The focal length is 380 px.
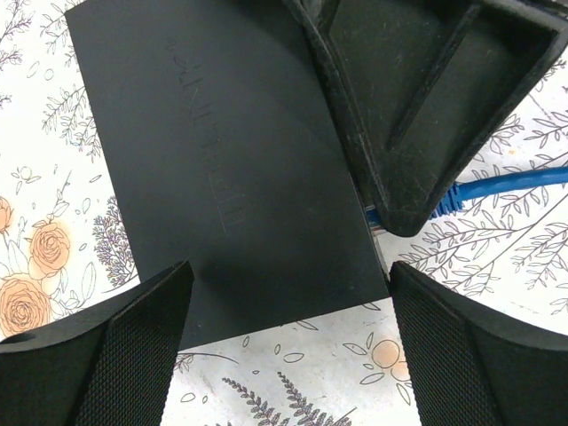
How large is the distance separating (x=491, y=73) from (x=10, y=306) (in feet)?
0.851

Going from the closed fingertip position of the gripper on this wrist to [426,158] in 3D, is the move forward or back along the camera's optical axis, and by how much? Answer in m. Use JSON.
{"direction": "back", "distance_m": 0.027}

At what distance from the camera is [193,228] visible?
0.157 metres

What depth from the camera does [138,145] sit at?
0.164m

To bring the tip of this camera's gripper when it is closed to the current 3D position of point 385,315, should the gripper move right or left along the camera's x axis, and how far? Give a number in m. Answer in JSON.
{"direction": "right", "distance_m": 0.040}

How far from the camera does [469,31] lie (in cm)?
10.1

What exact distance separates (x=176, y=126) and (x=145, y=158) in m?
0.020

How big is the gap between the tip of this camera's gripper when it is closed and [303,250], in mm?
9

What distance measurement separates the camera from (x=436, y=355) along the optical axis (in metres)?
0.097

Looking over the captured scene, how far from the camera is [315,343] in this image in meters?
0.170

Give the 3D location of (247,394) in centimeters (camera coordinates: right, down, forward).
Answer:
(-1.7, 8.6, 17.9)

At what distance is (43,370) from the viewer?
0.062 m

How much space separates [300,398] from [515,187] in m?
0.128

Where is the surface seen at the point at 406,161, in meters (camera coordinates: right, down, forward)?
(0.040, -0.017, 0.124)

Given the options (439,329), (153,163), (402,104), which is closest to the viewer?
(439,329)

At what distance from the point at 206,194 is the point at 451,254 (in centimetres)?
10.3

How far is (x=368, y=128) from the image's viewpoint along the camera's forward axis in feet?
0.402

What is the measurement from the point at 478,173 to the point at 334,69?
79 mm

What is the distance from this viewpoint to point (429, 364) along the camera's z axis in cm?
10.2

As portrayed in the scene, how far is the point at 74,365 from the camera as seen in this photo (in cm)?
7.0

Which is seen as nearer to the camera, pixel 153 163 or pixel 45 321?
pixel 153 163

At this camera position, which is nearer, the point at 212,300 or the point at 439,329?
the point at 439,329

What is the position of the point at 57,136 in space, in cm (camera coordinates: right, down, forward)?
(-12.2, -4.1, 20.9)

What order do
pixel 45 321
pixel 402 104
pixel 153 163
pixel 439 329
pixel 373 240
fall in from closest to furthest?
1. pixel 439 329
2. pixel 402 104
3. pixel 373 240
4. pixel 153 163
5. pixel 45 321

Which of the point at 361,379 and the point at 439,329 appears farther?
the point at 361,379

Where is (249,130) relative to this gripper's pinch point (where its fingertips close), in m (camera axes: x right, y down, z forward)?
(-0.016, -0.052, 0.001)

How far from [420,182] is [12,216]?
0.717ft
